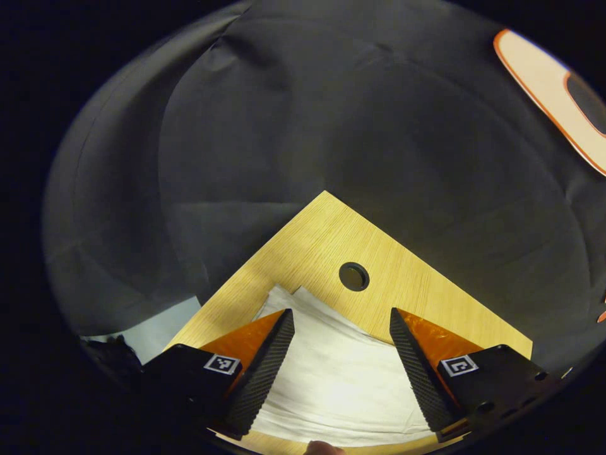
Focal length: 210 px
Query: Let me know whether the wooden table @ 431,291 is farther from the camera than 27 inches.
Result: no
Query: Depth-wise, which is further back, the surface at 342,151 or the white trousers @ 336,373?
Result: The more distant is the surface at 342,151.
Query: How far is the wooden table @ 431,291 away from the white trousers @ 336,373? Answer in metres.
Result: It comes to 0.285 metres.
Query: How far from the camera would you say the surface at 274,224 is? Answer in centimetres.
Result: Maybe 47.4 centimetres.
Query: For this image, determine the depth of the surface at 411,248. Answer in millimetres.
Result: It's roughly 371 millimetres from the lens.
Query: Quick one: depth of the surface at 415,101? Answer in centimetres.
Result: Maybe 17.9 centimetres.
